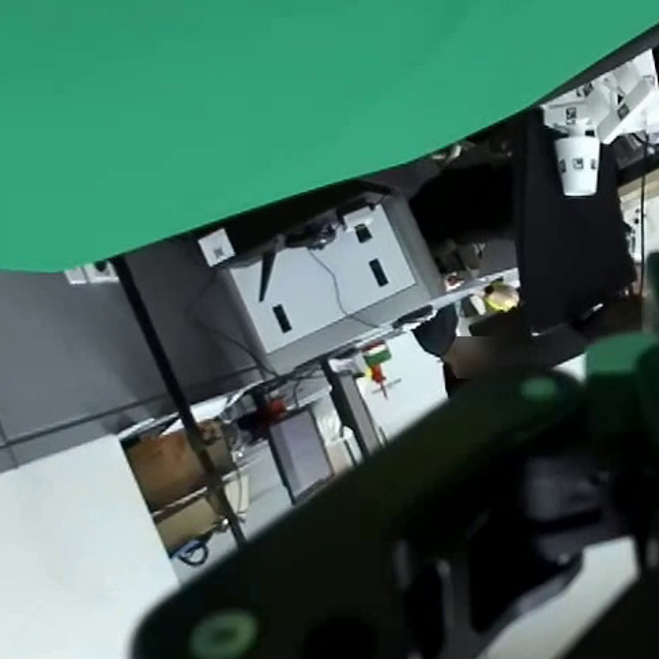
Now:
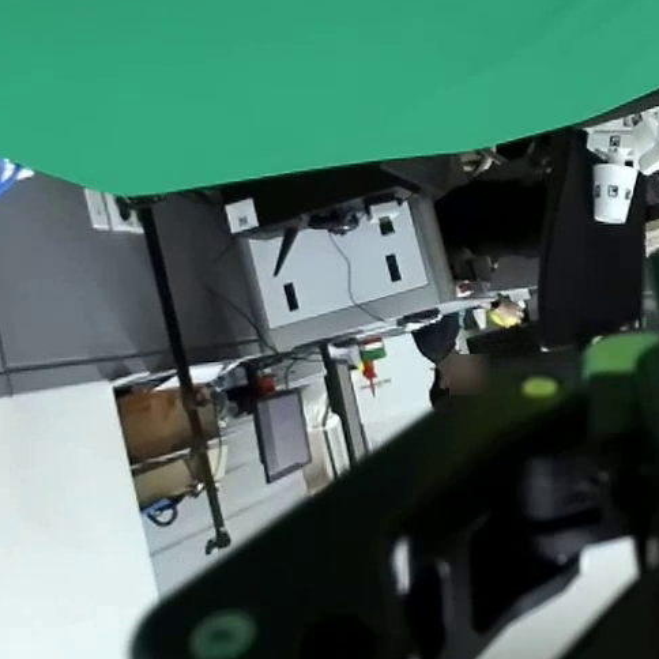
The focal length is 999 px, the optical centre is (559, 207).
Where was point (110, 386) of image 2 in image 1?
[117, 439]
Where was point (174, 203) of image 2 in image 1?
[144, 250]
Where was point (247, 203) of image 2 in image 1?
[219, 234]
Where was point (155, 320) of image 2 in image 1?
[148, 367]
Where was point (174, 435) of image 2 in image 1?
[189, 475]
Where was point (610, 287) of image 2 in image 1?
[590, 259]
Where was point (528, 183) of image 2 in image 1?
[497, 165]
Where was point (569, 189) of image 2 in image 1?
[534, 169]
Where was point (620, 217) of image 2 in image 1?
[589, 188]
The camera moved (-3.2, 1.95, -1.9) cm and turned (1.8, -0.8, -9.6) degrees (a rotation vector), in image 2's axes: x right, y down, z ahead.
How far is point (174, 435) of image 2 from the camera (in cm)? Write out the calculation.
Same point in image 1: (189, 475)
Lens distortion: small
Without the rotation = (189, 475) rotated by (-1.8, 0.8, 9.6) degrees = (160, 443)
Parallax in x = 160 - 174 = -14 px
Pixels from centre = 160 - 559 = -399 px
Depth = (focal length * move right - pixels from centre * move ahead) / parallax = (999 * (-3.2) - (-399) * (-1.9)) / (-14) = (-3196.8 - 758.1) / (-14) = -3954.9 / (-14) = 282.5 cm
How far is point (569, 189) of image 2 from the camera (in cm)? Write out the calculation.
Same point in image 1: (534, 169)
Lens distortion: small
Without the rotation = (534, 169) rotated by (-1.8, 0.8, 9.6) degrees = (552, 198)
Parallax in x = 552 - 569 = -17 px
Pixels from centre = 552 - 559 = -7 px
Depth = (focal length * move right - pixels from centre * move ahead) / parallax = (999 * (-3.2) - (-7) * (-1.9)) / (-17) = (-3196.8 - 13.3) / (-17) = -3210.1 / (-17) = 188.8 cm
